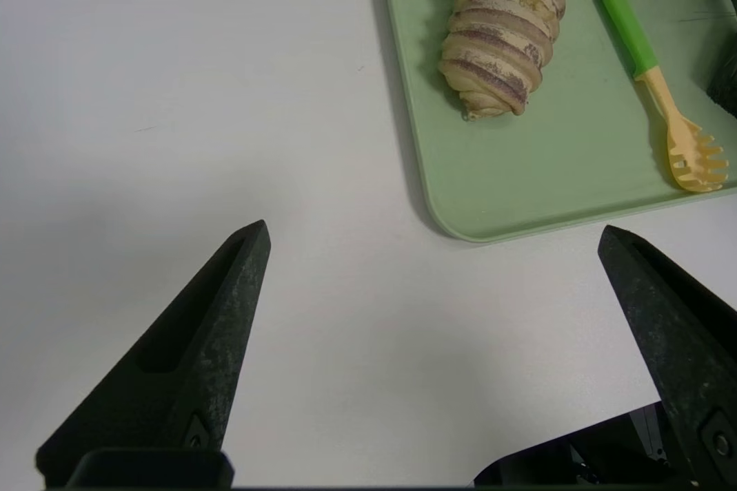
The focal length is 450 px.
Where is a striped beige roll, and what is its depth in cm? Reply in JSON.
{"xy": [498, 42], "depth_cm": 24.8}
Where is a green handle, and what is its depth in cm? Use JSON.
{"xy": [645, 56], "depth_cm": 31.2}
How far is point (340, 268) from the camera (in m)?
0.263
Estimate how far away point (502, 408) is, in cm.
28.8
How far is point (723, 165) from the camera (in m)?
0.319
